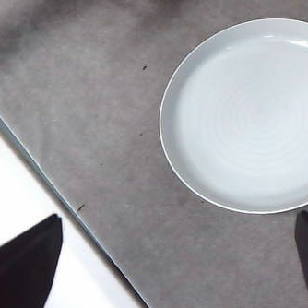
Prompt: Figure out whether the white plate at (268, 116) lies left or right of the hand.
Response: Right.

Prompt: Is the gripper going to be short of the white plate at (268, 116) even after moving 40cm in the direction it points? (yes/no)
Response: No.

